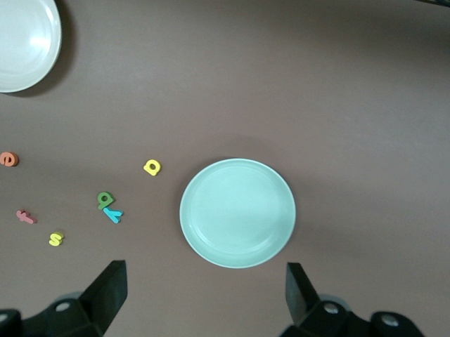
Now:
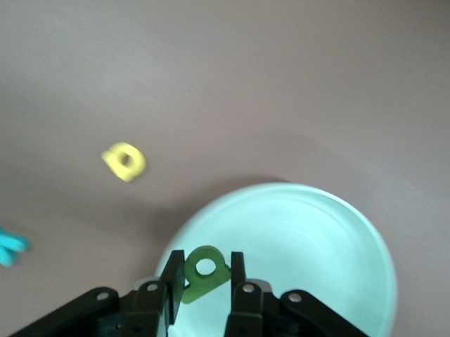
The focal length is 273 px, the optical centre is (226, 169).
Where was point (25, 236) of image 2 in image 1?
[120, 209]
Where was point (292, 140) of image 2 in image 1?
[226, 136]
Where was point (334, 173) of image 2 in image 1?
[252, 147]
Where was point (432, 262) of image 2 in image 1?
[320, 180]
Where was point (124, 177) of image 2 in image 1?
[153, 174]
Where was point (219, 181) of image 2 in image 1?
[196, 165]
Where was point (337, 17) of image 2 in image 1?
[232, 69]
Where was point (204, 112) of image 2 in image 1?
[180, 135]
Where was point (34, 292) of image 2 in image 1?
[130, 232]
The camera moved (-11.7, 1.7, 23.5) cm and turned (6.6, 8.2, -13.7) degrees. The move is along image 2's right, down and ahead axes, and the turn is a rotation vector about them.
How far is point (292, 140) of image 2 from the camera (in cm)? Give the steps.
Same point in image 1: (226, 136)
Lens distortion: small
Without the rotation = (226, 136) rotated by (-6.6, -8.2, 13.7) degrees = (191, 163)
Shift in x = 191 - 292 = -101 px
Pixels from centre = 191 - 226 = -35 px
Depth = (focal length * move right - pixels from centre * move ahead) / shift = (273 * (-11.7) - (-35) * 23.5) / (-101) = (-3194.1 - (-822.5)) / (-101) = -2371.6 / (-101) = 23.5 cm
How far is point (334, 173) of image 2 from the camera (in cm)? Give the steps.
Same point in image 1: (252, 147)
Lens distortion: small
Without the rotation = (252, 147) rotated by (-6.6, -8.2, 13.7) degrees = (214, 180)
Shift in x = 214 - 334 = -120 px
Pixels from centre = 214 - 226 = -12 px
Depth = (focal length * move right - pixels from centre * move ahead) / shift = (273 * (-11.7) - (-12) * 23.5) / (-120) = (-3194.1 - (-282)) / (-120) = -2912.1 / (-120) = 24.3 cm
